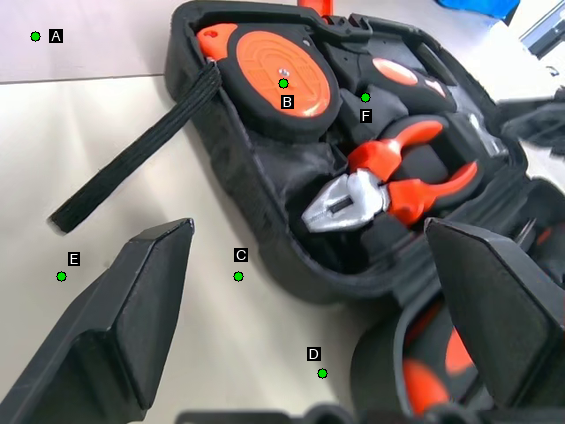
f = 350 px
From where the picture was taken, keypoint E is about 10 centimetres away.
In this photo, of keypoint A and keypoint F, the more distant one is keypoint F.
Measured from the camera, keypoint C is 12 centimetres away.
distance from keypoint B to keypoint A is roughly 9 centimetres
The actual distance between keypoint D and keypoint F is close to 13 centimetres.
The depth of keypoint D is 12 centimetres.
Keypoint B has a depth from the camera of 14 centimetres.
